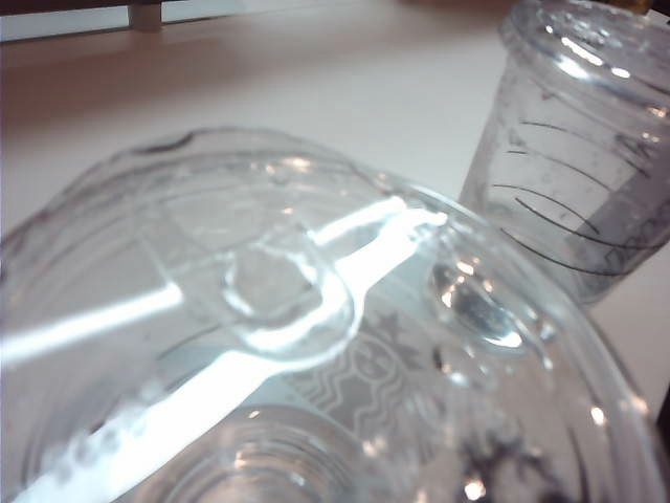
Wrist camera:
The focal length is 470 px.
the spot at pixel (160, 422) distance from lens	15.8 cm
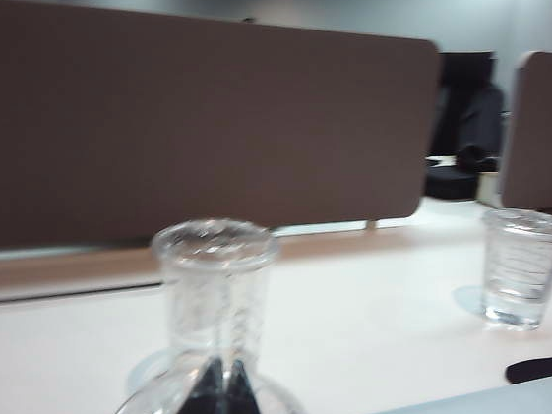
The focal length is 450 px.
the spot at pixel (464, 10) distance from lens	385.0 cm
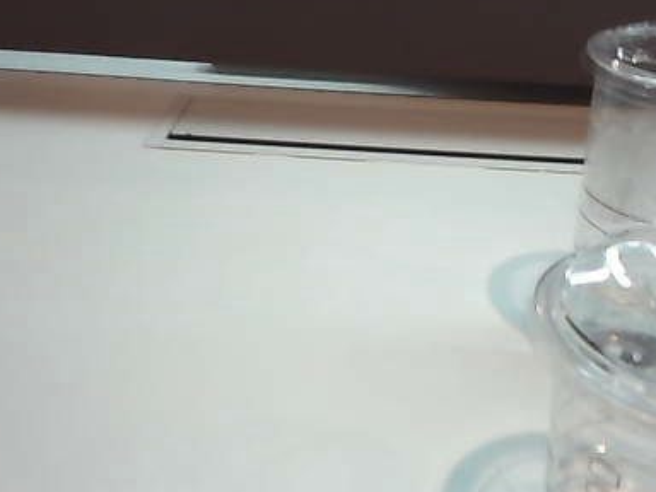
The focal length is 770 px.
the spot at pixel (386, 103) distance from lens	70.4 cm
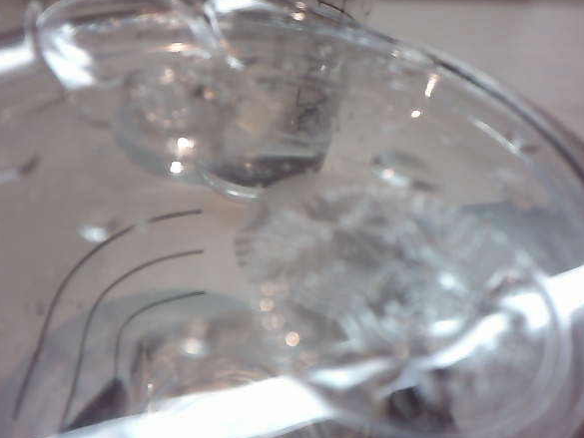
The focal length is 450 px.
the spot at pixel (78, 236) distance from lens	19.9 cm
